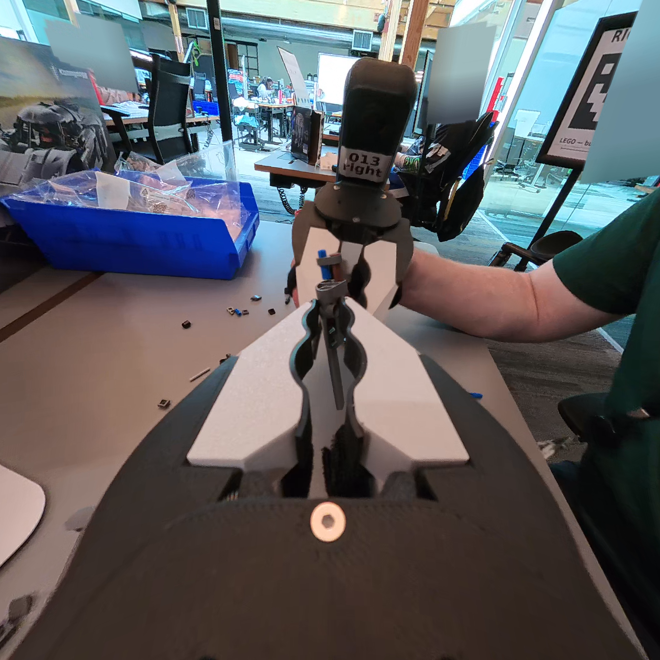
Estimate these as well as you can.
- point column 499, row 154 observed depth: 3.5 m.
- the blue bin at column 143, row 228 observed depth: 0.4 m.
- point column 224, row 112 observed depth: 1.3 m.
- point column 613, row 365 observed depth: 1.6 m.
- point column 526, row 189 observed depth: 3.8 m.
